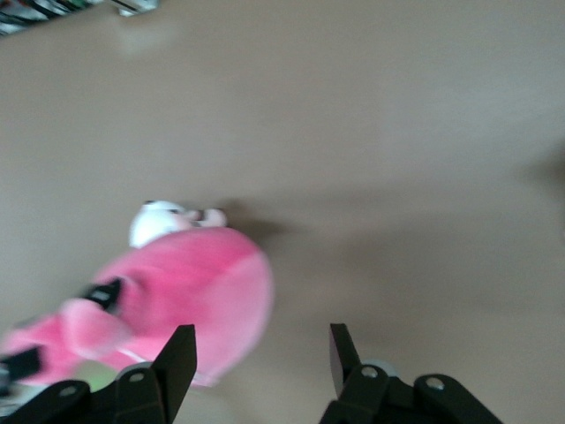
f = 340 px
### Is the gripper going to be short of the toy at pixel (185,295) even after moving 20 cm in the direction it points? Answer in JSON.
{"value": false}

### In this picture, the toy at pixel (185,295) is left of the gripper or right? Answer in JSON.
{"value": "left"}

